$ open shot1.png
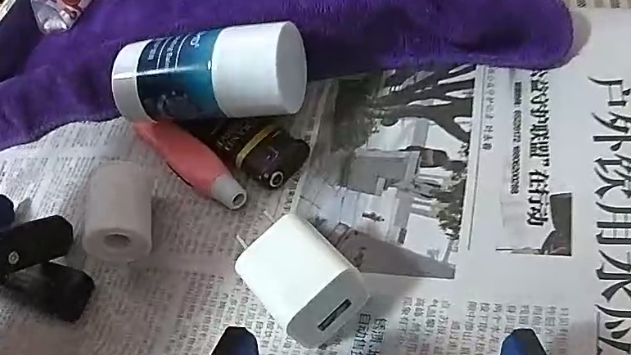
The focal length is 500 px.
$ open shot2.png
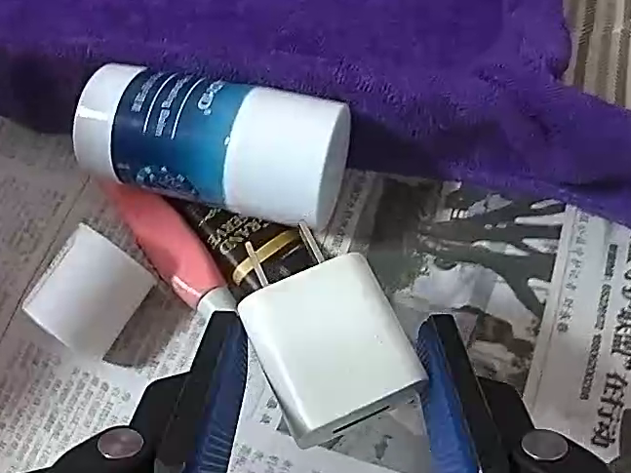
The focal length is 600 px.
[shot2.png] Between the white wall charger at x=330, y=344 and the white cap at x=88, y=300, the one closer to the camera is the white wall charger.
